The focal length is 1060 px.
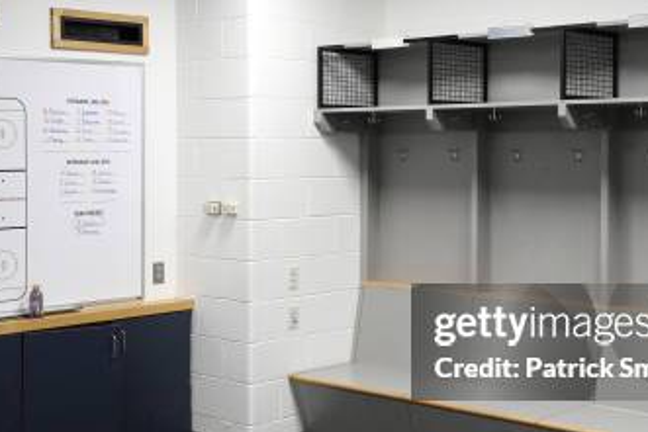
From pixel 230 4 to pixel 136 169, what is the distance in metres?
0.96

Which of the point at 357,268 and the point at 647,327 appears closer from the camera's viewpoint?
the point at 647,327

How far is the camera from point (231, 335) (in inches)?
213

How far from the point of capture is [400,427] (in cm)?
514

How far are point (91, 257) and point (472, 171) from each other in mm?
1973

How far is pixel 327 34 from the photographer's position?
18.5 ft

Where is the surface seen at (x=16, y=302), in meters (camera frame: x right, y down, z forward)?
(-1.45, 0.41, 4.98)

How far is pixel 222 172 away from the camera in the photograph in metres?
5.41

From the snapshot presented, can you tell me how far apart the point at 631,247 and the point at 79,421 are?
2737 mm

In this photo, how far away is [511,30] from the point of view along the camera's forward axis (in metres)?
4.82

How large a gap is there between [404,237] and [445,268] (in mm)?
322

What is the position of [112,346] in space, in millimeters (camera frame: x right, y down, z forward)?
(-1037, 643, 5200)

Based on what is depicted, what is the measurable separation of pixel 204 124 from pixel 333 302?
1.19m

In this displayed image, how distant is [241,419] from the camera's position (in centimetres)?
537

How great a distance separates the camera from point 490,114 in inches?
207

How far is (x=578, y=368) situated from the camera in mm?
4962

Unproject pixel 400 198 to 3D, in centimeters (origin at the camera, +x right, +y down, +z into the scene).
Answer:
(42, -10, 585)

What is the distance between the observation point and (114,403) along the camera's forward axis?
17.1 ft

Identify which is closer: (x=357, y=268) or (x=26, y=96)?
(x=26, y=96)

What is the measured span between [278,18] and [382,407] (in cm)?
201
